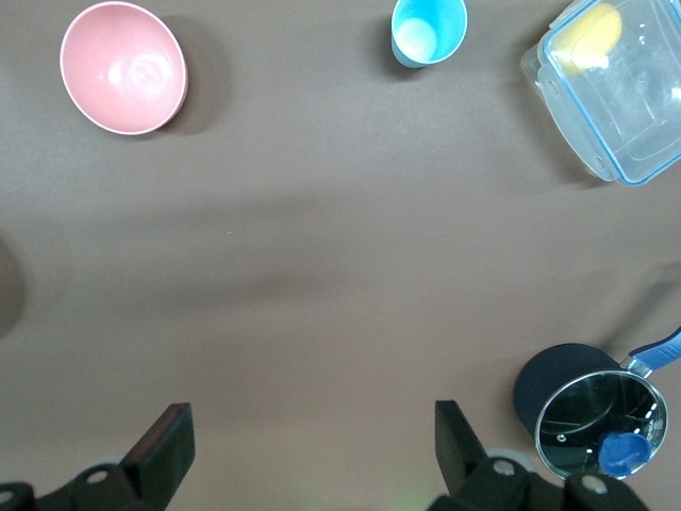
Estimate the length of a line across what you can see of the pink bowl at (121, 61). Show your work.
True size: about 13.4 cm
Opposite edges: (74, 100), (171, 35)
Apparent size = sqrt((171 - 74)^2 + (100 - 35)^2) = 117 px
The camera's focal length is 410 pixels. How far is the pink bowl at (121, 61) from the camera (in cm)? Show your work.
Depth = focal length * true size / apparent size = 410 * 13.4 / 117 = 47.0 cm
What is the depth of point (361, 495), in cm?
64.9
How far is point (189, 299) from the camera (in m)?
0.57
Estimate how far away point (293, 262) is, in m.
0.56
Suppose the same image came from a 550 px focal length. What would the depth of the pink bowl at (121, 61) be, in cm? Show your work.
Depth = focal length * true size / apparent size = 550 * 13.4 / 117 = 63.0 cm
